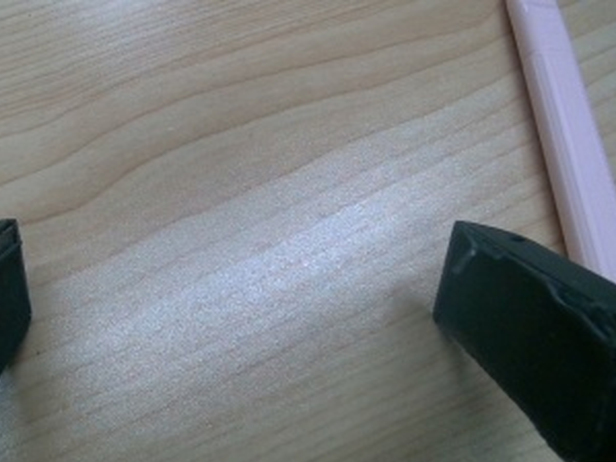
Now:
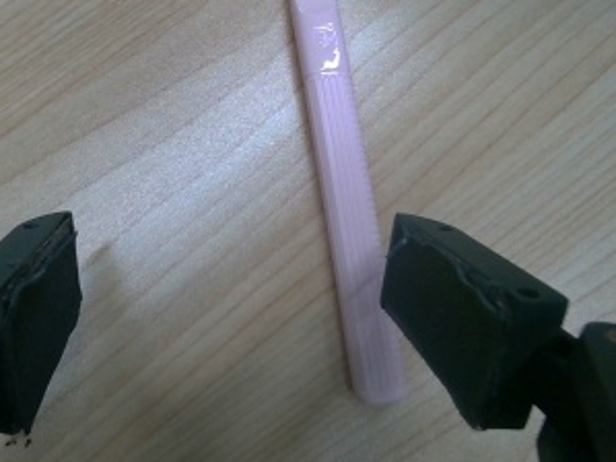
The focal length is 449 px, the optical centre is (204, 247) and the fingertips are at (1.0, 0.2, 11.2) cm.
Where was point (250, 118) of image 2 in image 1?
[462, 84]
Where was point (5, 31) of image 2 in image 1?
out of view
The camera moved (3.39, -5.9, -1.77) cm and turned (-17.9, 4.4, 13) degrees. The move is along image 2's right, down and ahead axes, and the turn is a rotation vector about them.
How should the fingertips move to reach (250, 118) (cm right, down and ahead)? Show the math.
Same point in image 1: (462, 84)
Lens distortion: small
Without the rotation = (462, 84) rotated by (17.9, -4.4, -13) degrees = (399, -154)
Parallax in y = -154 - 118 = -272 px
Pixels from centre = -154 - 247 = -401 px
Depth = (focal length · move down - pixels from centre · move ahead) / parallax = (449 · (-5.9) - (-401) · (-1.77)) / (-272) = (-2649.1 - 709.77) / (-272) = -3358.87 / (-272) = 12.3 cm
Right of the camera = (x - centre x) · depth / focal length = (250 - 204) · 12.3 / 449 = 1.3 cm
Down from the camera = (y - centre y) · depth / focal length = (118 - 247) · 12.3 / 449 = -3.5 cm
Offset = (right, down, depth) - fingertips = (1.3, -3.5, 12.3) - (1.0, 0.2, 11.2) = (0.3, -3.7, 1.1) cm
Between the fingers? no
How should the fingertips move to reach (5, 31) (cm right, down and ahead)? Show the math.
Same point in image 1: out of view, so can't triangulate
Depth ≈ 12.4 cm
Right of the camera = (x - centre x) · depth / focal length = (5 - 204) · 12.4 / 449 = -5.5 cm
Down from the camera = (y - centre y) · depth / focal length = (31 - 247) · 12.4 / 449 = -6.0 cm
Offset = (right, down, depth) - fingertips = (-5.5, -6.0, 12.4) - (1.0, 0.2, 11.2) = (-6.5, -6.2, 1.2) cm
Between the fingers? no
